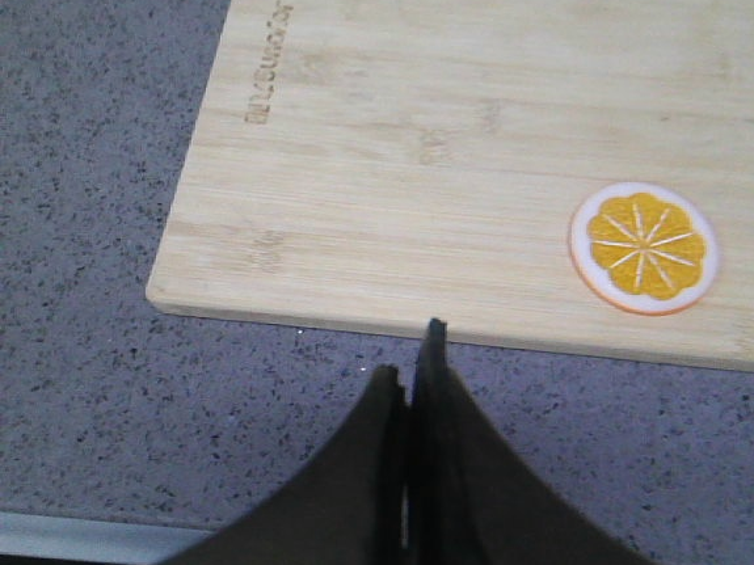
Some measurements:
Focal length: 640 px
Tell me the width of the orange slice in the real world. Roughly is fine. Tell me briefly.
6 centimeters
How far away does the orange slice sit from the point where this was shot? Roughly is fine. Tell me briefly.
Around 26 centimeters.
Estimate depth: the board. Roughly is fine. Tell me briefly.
Depth: 28 centimeters.
